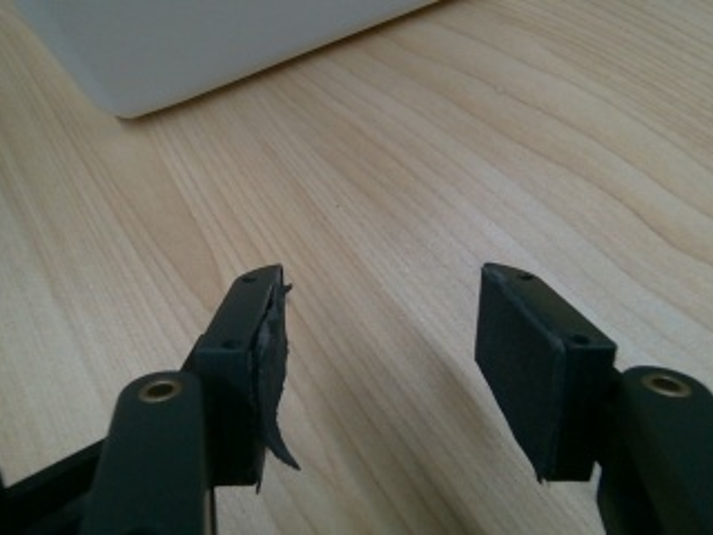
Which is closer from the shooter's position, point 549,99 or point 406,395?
point 406,395

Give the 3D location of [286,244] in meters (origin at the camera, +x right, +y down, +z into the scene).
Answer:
(-0.020, -0.007, 0.138)

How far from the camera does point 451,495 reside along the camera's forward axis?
10.6 centimetres

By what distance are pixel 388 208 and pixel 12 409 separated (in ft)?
0.372

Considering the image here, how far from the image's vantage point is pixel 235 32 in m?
0.148

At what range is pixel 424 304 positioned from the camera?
12.7cm

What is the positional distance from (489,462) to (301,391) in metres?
0.046

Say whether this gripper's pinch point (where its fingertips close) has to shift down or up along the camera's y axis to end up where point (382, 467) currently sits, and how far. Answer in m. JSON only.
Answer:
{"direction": "down", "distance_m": 0.039}

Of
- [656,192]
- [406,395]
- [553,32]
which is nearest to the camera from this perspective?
[406,395]

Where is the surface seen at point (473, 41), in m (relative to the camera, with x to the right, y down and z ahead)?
(0.041, -0.079, 0.170)

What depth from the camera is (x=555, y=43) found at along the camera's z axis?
0.548ft

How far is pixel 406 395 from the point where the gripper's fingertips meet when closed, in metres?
0.026

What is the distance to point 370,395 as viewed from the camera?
0.117m

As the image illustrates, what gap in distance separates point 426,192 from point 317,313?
0.048 m

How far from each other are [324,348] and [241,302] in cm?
4.5

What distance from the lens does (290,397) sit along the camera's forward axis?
0.118m

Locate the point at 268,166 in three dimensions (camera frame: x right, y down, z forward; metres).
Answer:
(-0.028, -0.032, 0.152)

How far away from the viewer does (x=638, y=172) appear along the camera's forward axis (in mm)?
141

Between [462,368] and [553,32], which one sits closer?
[462,368]

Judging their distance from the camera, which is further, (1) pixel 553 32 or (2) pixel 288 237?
(1) pixel 553 32

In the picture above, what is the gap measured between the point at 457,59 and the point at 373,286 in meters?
0.090

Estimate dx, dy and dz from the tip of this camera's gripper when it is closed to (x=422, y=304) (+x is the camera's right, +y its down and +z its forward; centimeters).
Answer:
(1.2, 0.3, 1.5)

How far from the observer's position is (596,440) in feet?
0.235

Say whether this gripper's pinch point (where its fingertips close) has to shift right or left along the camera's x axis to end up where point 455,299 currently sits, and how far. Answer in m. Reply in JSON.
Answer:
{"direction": "right", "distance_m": 0.020}

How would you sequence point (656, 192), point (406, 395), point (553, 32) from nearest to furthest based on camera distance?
point (406, 395) < point (656, 192) < point (553, 32)

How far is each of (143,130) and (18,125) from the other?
0.049 metres

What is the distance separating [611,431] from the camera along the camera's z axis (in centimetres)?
6.9
